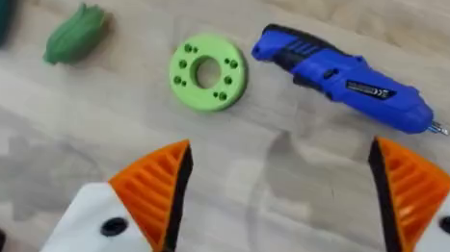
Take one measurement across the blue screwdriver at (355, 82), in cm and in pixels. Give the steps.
Physical size ≈ 19.8 cm
Endpoints: (258, 40), (433, 116)
Size in pixels = √((433 - 258)² + (116 - 40)²) = 191 px
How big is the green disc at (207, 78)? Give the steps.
Physical size ≈ 8.8 cm
Endpoints: (207, 35), (207, 111)
Size in pixels = 111 - 35 = 76 px
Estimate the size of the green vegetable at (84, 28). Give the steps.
Physical size ≈ 9.0 cm
Endpoints: (50, 63), (103, 10)
Size in pixels = √((103 - 50)² + (63 - 10)²) = 75 px
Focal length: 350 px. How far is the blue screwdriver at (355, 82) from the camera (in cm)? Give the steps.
Depth = focal length × physical size / size in pixels = 350 × 19.8 / 191 = 36.3 cm
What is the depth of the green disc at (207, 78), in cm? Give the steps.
Depth = focal length × physical size / size in pixels = 350 × 8.8 / 76 = 40.5 cm
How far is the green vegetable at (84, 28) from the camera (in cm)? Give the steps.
Depth = focal length × physical size / size in pixels = 350 × 9.0 / 75 = 42.0 cm
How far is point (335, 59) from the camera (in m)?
0.370
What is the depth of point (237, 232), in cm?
42.5
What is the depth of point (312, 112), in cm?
41.2
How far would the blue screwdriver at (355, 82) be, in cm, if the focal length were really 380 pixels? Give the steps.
Depth = focal length × physical size / size in pixels = 380 × 19.8 / 191 = 39.4 cm
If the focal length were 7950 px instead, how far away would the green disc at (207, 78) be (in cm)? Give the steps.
Depth = focal length × physical size / size in pixels = 7950 × 8.8 / 76 = 920.5 cm
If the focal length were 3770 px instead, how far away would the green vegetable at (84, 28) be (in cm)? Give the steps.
Depth = focal length × physical size / size in pixels = 3770 × 9.0 / 75 = 452.4 cm
